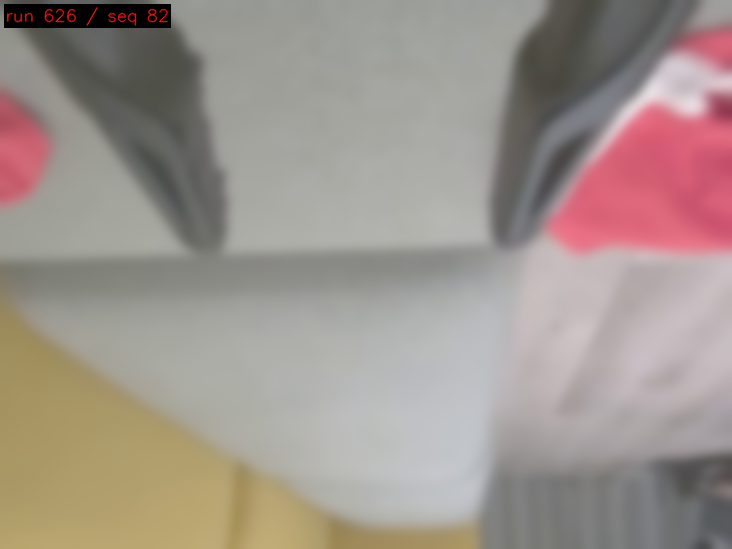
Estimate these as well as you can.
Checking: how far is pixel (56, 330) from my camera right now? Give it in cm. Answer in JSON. {"answer_cm": 78.9}
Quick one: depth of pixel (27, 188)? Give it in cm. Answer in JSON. {"answer_cm": 37.2}
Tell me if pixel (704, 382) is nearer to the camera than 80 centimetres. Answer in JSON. {"answer": false}
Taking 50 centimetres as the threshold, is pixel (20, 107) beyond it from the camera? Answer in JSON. {"answer": false}
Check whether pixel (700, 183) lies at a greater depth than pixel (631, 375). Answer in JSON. {"answer": false}
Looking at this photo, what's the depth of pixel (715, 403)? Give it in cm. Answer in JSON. {"answer_cm": 220.0}
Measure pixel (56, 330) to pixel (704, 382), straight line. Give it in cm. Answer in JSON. {"answer_cm": 183.7}
